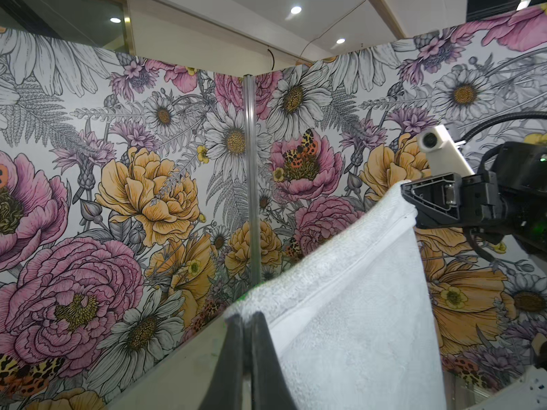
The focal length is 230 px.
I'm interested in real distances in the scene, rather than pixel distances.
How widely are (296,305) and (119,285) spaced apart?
74.0cm

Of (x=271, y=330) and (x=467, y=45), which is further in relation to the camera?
(x=467, y=45)

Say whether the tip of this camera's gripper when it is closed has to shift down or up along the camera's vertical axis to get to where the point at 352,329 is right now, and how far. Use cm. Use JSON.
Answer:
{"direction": "down", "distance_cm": 3.1}

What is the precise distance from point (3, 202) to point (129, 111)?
1.150 feet

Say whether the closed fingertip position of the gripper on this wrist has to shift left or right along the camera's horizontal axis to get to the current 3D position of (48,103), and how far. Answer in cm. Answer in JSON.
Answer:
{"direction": "left", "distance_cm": 51.2}

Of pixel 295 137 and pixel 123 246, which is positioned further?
pixel 295 137

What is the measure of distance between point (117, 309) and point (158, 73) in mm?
690

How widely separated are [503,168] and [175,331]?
3.214 feet

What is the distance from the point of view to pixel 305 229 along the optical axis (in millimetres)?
987

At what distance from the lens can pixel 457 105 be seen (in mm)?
642

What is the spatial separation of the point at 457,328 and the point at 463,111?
583mm

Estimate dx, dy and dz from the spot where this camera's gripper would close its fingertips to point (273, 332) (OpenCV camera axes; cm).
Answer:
(1.1, 0.7, 1.3)

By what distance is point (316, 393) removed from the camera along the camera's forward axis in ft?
0.435

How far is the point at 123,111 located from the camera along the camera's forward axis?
0.604m

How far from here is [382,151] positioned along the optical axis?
761 mm

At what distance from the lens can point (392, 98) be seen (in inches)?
28.09

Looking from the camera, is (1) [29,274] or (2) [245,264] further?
(2) [245,264]

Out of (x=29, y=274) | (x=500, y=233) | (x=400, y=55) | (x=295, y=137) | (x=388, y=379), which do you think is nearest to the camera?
(x=388, y=379)

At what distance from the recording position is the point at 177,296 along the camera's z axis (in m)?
0.835

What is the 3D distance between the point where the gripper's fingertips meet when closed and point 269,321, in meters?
0.015

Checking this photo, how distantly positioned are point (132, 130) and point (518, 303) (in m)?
1.128

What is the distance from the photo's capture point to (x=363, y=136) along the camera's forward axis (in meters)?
0.779

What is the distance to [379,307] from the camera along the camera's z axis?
0.637 ft

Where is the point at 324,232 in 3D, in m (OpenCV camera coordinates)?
(0.195, 0.100, 0.939)

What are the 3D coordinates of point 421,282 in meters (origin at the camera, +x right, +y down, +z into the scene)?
(0.142, 0.071, 0.246)

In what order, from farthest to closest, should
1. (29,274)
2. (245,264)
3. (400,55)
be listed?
(245,264)
(400,55)
(29,274)

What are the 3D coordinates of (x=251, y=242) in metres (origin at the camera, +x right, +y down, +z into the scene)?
(-0.118, 0.170, 1.149)
